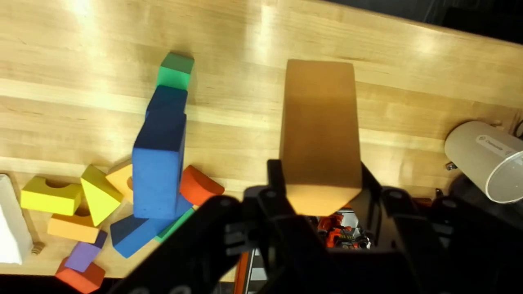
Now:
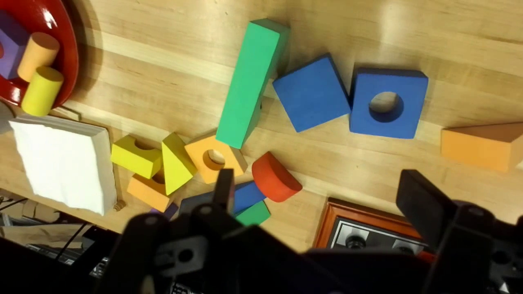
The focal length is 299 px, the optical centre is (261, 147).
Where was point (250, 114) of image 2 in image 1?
hidden
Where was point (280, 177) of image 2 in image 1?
[205, 186]
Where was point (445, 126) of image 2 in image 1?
hidden
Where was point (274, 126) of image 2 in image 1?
[191, 143]
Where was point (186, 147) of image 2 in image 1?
[107, 177]
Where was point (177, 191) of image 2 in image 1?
[105, 219]
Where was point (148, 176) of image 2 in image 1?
[70, 213]
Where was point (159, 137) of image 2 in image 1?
[73, 172]
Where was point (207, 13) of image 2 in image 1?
[107, 51]
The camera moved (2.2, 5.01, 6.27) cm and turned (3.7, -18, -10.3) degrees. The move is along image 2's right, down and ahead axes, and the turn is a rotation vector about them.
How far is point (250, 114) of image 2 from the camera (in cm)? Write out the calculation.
In image 1: hidden, so can't triangulate
Depth by eye ≈ 35.6 cm
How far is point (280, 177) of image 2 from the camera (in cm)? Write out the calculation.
In image 1: (205, 186)
Lens distortion: small
With the camera's turn undone = (205, 186) rotated by (-3.7, 18, 10.3) degrees = (291, 203)
Parallax in y = 203 − 177 = 26 px
Pixels from centre = 203 − 147 = 56 px
Depth = (focal length × move down − pixels from centre × move ahead) ÷ parallax = (299 × 5.01 − 56 × 6.27) ÷ 26 = (1497.99 − 351.12) ÷ 26 = 1146.87 ÷ 26 = 44.1 cm
